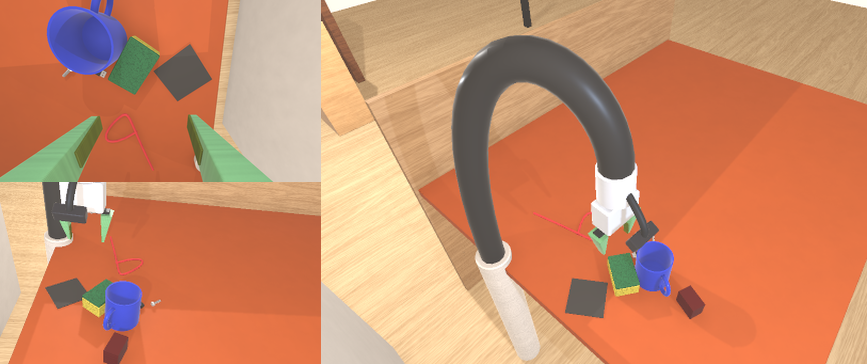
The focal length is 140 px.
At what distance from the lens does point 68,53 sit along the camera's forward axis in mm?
208

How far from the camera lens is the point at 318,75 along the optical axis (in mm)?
402

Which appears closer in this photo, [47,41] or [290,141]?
[47,41]

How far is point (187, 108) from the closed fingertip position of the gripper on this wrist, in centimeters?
23.1

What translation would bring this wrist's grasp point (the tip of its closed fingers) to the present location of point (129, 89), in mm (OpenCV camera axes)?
(-47, -25, 153)

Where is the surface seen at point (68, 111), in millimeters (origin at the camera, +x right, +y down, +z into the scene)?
(-217, 50, 324)

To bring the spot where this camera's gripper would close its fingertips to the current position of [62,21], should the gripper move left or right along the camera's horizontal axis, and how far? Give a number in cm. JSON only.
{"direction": "left", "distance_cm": 12.1}

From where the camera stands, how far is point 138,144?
14.52 inches

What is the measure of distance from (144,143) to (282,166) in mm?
591

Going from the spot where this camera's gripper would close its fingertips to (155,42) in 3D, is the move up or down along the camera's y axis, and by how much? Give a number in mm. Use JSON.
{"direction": "up", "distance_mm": 115}

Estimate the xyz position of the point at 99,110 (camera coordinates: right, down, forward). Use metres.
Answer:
(-0.145, 0.045, 0.322)

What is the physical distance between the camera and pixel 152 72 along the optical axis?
0.284 metres

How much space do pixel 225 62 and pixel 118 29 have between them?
2.807 ft

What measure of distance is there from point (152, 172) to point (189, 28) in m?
0.407

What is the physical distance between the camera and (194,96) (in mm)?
309

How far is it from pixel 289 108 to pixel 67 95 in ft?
2.346

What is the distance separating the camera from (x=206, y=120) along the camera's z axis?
33.7cm

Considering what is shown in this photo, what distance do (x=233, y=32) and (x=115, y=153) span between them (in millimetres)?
895

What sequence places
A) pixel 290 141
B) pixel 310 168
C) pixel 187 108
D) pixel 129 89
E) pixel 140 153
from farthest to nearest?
pixel 290 141
pixel 310 168
pixel 140 153
pixel 187 108
pixel 129 89

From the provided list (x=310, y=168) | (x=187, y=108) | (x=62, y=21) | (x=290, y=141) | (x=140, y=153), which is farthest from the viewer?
(x=290, y=141)

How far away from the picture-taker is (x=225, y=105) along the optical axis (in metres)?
1.029

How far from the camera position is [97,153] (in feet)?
1.254

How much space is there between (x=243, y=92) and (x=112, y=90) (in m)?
0.763

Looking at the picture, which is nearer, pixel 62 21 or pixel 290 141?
pixel 62 21

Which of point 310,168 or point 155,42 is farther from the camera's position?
point 310,168

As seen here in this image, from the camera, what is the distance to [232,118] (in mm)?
942

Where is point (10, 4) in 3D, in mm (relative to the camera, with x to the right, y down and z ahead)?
(-257, -147, 233)
